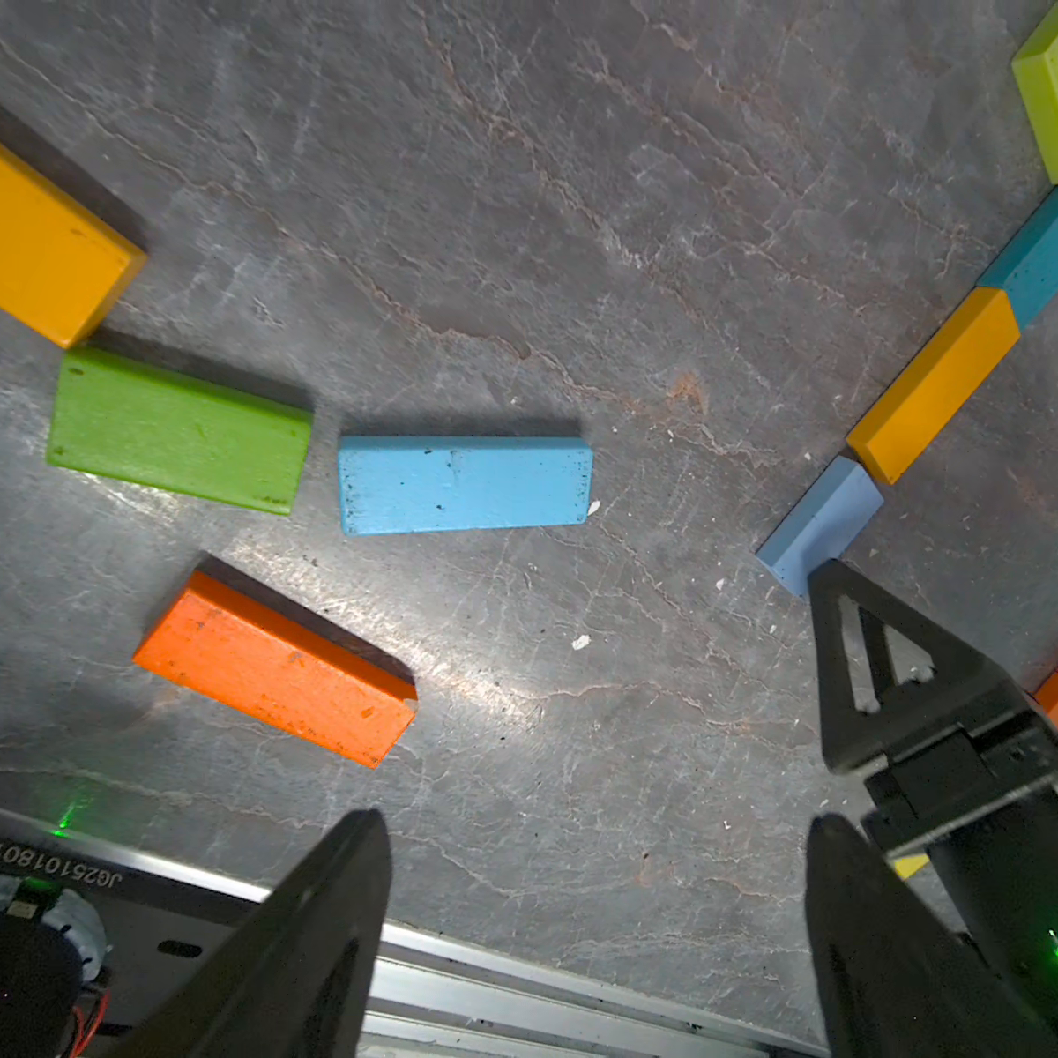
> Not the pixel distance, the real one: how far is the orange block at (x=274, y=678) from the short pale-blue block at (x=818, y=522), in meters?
0.230 meters
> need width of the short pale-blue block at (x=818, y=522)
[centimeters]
3.2 centimeters
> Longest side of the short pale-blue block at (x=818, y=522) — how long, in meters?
0.062 meters
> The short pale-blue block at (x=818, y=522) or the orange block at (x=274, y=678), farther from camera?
the short pale-blue block
